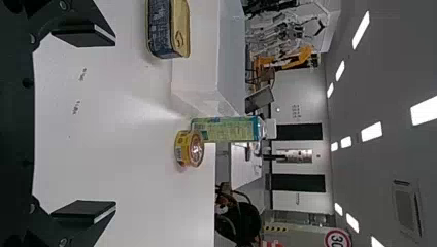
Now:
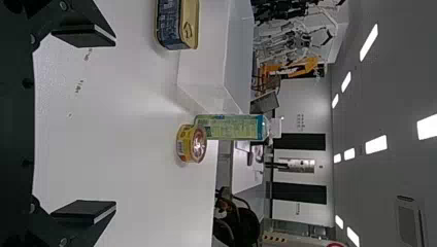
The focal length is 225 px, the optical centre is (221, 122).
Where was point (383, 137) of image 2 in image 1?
[378, 124]
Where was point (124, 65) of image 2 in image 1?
[118, 80]
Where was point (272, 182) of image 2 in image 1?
[271, 174]
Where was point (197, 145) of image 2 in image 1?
[195, 149]
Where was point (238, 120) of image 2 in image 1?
[234, 123]
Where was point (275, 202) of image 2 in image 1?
[275, 193]
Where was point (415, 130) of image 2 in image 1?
[409, 116]
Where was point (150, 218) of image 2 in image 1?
[153, 225]
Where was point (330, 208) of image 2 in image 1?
[329, 196]
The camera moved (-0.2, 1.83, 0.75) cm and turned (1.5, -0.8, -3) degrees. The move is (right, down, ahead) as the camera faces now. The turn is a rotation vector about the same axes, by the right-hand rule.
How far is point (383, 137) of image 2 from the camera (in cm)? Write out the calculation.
Match in image 1: (378, 124)
Lens distortion: small
Corrected for the turn = (378, 124) rotated by (-1.5, 0.8, 3) degrees = (382, 138)
Disparity in x = 382 − 383 = -1 px, too small to triangulate
Depth by eye ≈ 433.3 cm
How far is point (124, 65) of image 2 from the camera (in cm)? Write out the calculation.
Match in image 1: (118, 80)
Lens distortion: small
Corrected for the turn = (118, 80) rotated by (-1.5, 0.8, 3) degrees = (124, 81)
Disparity in y = 81 − 65 = 16 px
Pixels from centre = 81 − 122 = -41 px
Depth = (focal length × move down − pixels from centre × move ahead) ÷ disparity = (225 × 1.83 − (-41) × 0.75) ÷ 16 = (411.75 − (-30.75)) ÷ 16 = 442.5 ÷ 16 = 27.7 cm
